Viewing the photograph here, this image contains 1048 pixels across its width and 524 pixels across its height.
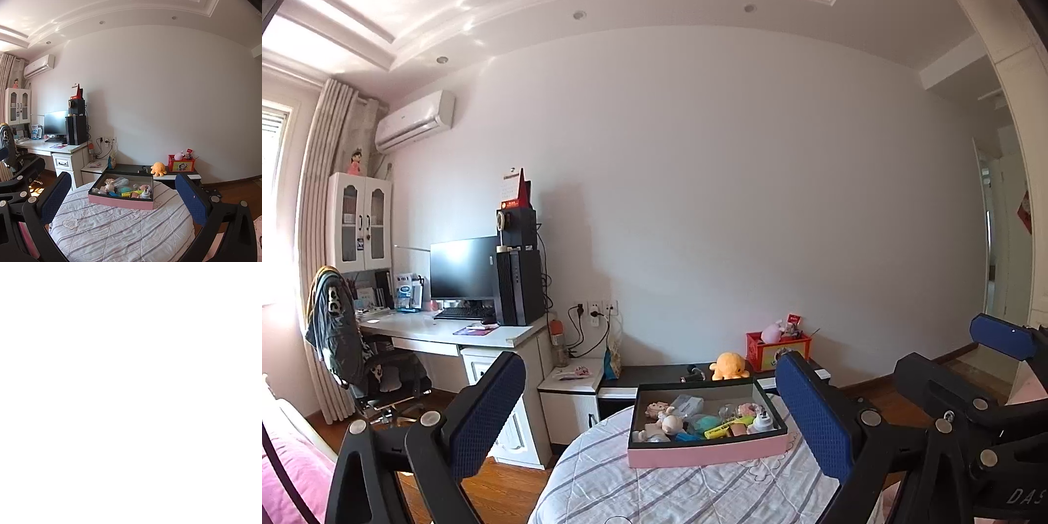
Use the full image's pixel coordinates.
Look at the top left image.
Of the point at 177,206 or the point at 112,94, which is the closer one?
the point at 177,206

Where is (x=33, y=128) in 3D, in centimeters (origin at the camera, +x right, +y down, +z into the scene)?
(-187.2, -7.1, 186.8)

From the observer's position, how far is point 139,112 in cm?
162.2

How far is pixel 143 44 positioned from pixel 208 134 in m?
1.585

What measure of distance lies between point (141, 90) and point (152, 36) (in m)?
0.940

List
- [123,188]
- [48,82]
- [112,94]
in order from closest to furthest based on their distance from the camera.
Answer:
[123,188]
[112,94]
[48,82]

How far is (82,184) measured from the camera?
1410 mm

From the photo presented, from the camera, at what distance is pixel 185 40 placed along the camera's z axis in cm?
140.7

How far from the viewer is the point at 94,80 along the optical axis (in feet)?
5.452

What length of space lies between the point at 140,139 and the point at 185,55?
141.7cm

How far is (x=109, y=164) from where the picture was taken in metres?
1.532

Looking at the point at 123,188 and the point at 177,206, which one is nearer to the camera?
the point at 177,206

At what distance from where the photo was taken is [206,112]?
1494 mm

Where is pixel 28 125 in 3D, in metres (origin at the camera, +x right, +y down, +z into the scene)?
(-2.068, -0.157, 1.884)

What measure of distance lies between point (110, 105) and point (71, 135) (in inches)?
25.64

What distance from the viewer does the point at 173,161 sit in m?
1.410

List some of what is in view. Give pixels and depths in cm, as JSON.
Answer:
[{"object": "low dark cabinet", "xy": [131, 168], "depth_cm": 156.4}, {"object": "orange plush octopus", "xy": [158, 168], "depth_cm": 135.6}, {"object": "red toy crate", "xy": [180, 163], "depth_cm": 139.8}, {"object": "white desk", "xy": [58, 150], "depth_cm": 123.3}]

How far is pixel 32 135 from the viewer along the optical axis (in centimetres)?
185.0
